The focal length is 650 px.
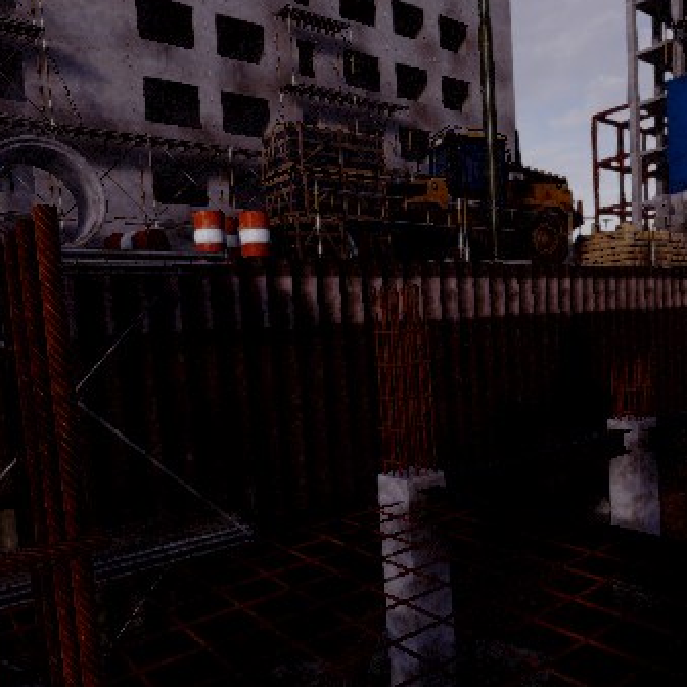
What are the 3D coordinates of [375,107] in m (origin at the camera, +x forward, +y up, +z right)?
(41.75, 14.69, 2.31)

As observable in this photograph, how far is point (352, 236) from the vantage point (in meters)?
13.9

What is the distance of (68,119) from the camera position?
109 ft

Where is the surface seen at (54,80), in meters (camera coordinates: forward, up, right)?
(32.92, 11.93, -12.81)

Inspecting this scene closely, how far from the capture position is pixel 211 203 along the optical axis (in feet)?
120

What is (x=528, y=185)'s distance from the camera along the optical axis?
20.1 metres

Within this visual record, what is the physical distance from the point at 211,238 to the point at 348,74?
38.5m

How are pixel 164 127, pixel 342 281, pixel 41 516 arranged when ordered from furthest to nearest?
pixel 164 127, pixel 342 281, pixel 41 516

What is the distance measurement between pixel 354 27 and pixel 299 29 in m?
4.06

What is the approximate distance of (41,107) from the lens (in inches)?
1276

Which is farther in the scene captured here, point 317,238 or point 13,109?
point 13,109

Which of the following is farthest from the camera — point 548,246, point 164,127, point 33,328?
point 164,127

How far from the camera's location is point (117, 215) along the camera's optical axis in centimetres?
3418

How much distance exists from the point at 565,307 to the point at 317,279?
728 centimetres

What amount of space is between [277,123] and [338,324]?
28.0 m

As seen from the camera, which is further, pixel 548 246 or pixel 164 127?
pixel 164 127

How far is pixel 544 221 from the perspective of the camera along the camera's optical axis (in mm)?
19030

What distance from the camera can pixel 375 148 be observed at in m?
14.2

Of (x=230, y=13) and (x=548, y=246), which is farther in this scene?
(x=230, y=13)

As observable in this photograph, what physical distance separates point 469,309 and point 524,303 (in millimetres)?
1936

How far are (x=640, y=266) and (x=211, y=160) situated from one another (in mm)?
25253

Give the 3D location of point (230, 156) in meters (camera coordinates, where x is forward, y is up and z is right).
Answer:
(35.43, 9.56, -5.48)

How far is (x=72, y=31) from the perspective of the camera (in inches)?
1314
